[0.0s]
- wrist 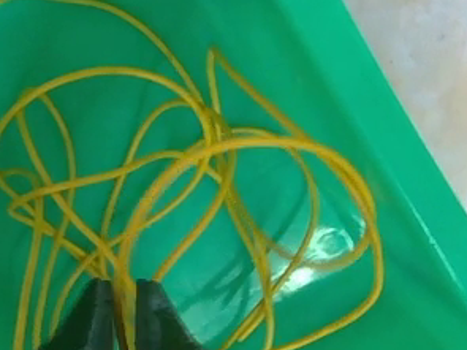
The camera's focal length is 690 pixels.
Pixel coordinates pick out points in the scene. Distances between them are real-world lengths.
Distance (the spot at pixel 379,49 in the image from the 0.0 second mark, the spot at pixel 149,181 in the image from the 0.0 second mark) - 79 millimetres.
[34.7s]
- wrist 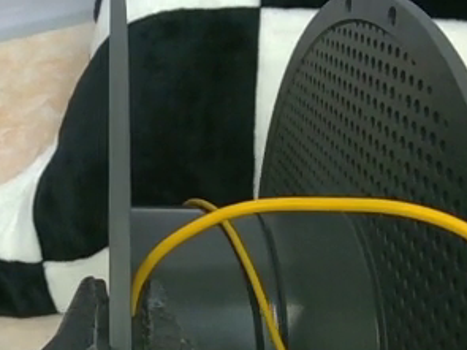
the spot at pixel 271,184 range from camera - 238 millimetres.
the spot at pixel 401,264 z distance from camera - 161 millimetres.
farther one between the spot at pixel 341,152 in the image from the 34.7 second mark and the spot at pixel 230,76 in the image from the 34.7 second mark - The spot at pixel 230,76 in the image from the 34.7 second mark.
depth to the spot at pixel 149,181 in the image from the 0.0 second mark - 206 millimetres.
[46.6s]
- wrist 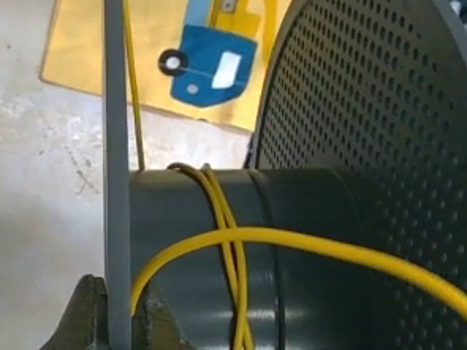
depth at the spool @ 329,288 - 171 millimetres.
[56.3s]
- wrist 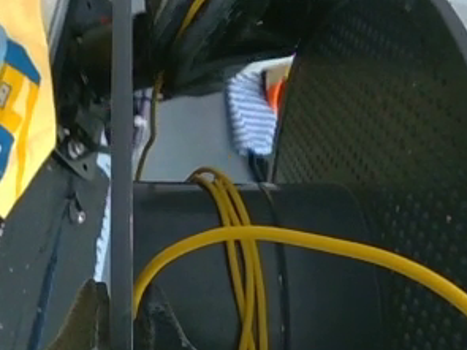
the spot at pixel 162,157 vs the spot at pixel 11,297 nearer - The spot at pixel 11,297.
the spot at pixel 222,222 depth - 182 millimetres.
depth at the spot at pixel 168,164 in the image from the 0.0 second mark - 206 millimetres.
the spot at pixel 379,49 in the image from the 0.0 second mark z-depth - 214 millimetres.
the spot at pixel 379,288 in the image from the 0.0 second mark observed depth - 211 millimetres.
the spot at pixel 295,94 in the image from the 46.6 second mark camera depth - 220 millimetres.
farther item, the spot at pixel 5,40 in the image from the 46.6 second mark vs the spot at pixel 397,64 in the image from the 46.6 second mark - The spot at pixel 5,40 in the image from the 46.6 second mark.
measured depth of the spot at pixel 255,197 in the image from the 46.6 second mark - 185 millimetres.
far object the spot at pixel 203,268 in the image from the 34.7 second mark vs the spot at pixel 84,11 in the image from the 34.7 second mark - The spot at pixel 84,11 in the image from the 34.7 second mark.
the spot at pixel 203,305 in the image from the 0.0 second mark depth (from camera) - 218 millimetres.
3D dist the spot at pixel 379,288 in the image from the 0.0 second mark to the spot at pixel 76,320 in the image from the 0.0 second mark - 119 millimetres.
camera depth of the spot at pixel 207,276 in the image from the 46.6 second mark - 164 millimetres.
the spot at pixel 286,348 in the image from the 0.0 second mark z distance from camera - 215 millimetres.
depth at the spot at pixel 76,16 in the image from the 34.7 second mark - 676 millimetres.
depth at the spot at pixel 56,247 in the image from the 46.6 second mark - 367 millimetres.
